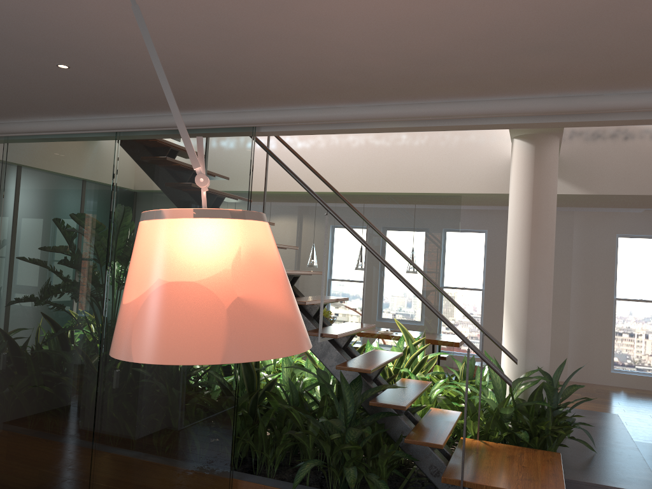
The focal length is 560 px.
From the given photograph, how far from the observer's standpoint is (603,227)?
8818 millimetres

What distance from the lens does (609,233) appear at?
8.79m

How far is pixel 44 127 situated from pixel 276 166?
2.47 m

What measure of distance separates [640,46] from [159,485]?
307cm

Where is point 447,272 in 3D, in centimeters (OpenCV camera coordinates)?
(110, 26, 508)

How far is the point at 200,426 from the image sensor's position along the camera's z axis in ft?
10.0

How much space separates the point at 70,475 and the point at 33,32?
2536 mm

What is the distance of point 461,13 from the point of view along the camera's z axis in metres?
1.72

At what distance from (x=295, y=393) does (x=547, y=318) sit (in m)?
1.83

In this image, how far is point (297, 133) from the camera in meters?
3.09

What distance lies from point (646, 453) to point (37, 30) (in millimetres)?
5251

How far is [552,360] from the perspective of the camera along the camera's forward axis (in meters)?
8.85

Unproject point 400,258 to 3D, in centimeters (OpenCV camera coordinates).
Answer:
(69, 13, 525)

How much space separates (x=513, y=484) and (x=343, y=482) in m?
0.86

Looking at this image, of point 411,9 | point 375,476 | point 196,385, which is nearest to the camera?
point 411,9

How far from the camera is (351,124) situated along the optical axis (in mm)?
2922

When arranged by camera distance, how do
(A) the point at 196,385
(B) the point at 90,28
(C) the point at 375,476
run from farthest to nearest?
(A) the point at 196,385, (C) the point at 375,476, (B) the point at 90,28

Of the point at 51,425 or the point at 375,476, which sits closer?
the point at 375,476

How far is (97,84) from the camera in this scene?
2673 millimetres

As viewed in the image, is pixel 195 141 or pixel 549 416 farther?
pixel 549 416

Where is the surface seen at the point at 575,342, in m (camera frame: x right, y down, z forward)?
(3.91, 1.54, 8.86)

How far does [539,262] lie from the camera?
3.92m

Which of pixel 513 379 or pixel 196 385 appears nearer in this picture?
pixel 196 385
